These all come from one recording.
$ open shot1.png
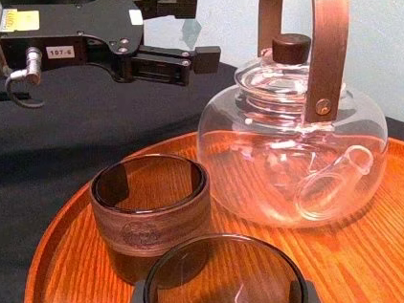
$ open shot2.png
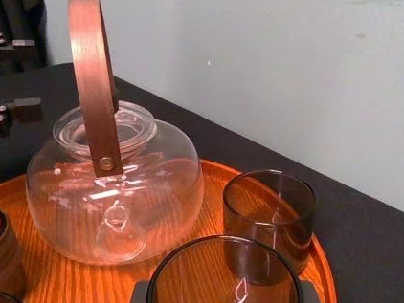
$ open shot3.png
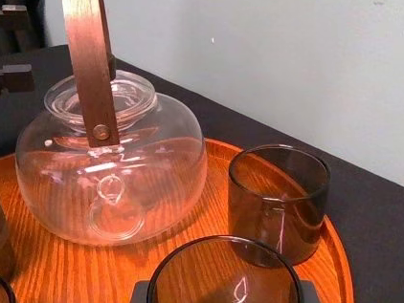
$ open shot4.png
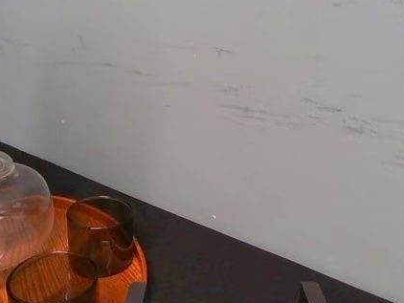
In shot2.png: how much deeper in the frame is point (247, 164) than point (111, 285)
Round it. 15 cm
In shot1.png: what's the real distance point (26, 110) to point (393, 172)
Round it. 46 cm
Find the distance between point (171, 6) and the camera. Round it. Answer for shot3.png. 54 cm
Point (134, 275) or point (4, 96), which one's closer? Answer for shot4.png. point (134, 275)
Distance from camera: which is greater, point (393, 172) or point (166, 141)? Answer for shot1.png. point (166, 141)
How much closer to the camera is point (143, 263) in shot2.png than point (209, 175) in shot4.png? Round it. 19 cm
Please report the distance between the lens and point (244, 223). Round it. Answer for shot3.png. 24 cm
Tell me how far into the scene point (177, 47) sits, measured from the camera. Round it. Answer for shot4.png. 47 cm
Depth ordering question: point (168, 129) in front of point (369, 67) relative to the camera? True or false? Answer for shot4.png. false
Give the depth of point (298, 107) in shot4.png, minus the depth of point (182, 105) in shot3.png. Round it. 10 cm
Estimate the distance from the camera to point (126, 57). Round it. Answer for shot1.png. 26 cm
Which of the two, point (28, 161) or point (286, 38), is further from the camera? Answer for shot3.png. point (286, 38)
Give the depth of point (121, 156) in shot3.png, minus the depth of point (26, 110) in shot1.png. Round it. -29 cm
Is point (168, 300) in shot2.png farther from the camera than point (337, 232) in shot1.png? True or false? false
